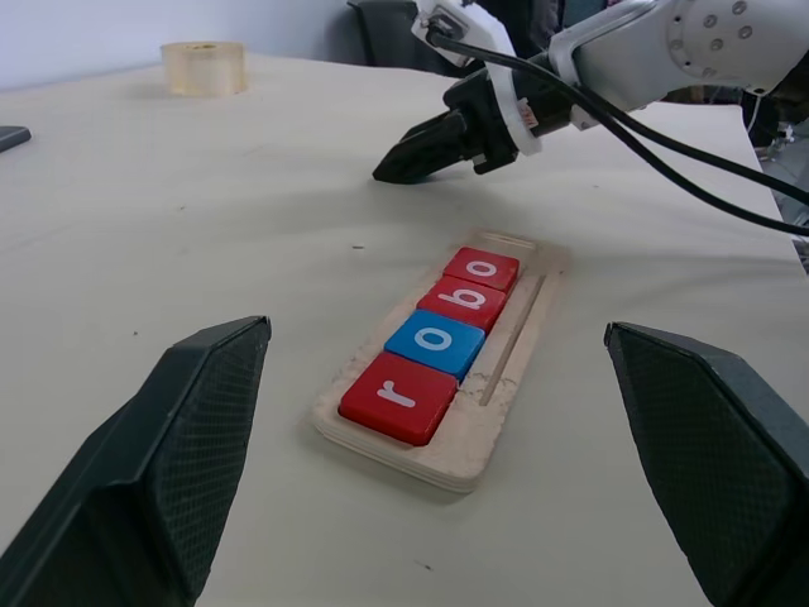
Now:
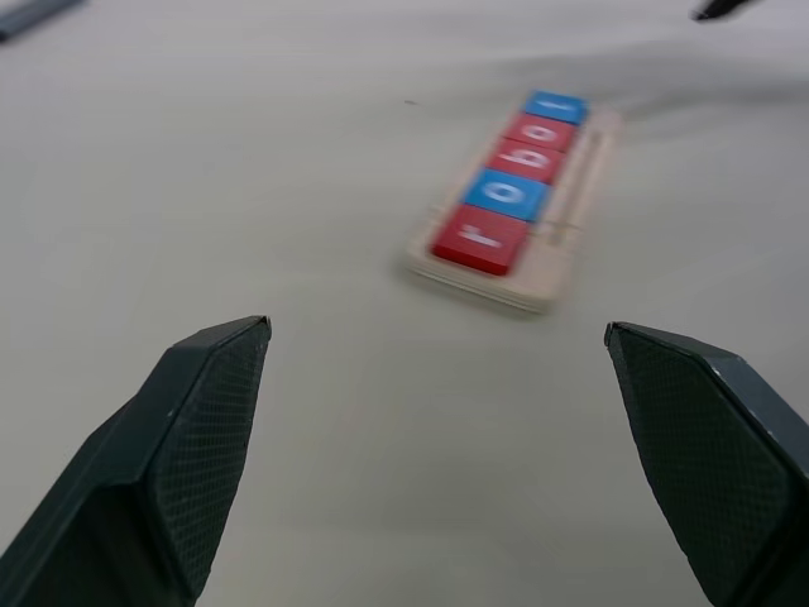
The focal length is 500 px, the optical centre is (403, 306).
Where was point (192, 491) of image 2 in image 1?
on the gripper
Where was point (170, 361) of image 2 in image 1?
on the gripper
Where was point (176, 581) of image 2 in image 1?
on the gripper
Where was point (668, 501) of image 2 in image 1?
on the gripper
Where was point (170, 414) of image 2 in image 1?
on the gripper
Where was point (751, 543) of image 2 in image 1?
on the gripper
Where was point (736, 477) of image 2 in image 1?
on the gripper
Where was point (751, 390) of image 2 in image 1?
on the gripper
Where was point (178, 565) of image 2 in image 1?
on the gripper
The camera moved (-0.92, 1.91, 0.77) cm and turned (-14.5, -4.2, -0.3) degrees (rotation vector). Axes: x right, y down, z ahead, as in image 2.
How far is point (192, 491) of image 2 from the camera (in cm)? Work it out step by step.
In image 1: it moves with the camera, so can't triangulate
Depth ≈ 6.6 cm
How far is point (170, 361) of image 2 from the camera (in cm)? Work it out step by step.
In image 1: it moves with the camera, so can't triangulate
Depth ≈ 7.2 cm
